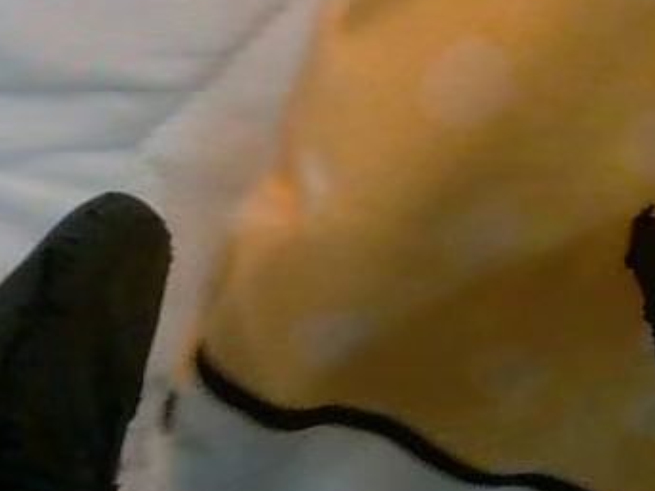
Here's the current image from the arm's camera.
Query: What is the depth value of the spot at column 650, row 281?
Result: It's roughly 0.097 metres from the lens.
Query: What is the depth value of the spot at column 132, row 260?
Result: It's roughly 0.089 metres from the lens.
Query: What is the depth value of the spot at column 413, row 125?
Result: It's roughly 0.090 metres from the lens.
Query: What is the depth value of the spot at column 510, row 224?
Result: It's roughly 0.097 metres from the lens.
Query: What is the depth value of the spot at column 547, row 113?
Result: It's roughly 0.089 metres from the lens.
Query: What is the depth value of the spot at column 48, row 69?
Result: It's roughly 0.135 metres from the lens.
